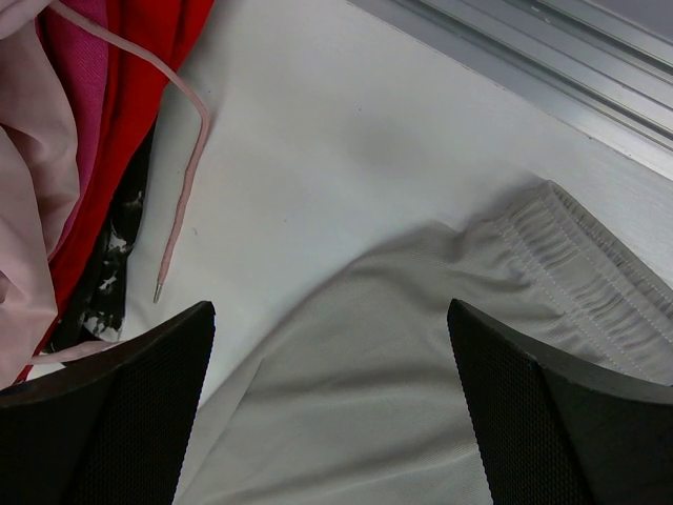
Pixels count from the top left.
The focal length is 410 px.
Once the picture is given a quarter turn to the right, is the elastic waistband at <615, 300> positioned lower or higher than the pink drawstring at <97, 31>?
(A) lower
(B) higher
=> A
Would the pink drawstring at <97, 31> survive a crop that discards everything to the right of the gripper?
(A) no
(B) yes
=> B
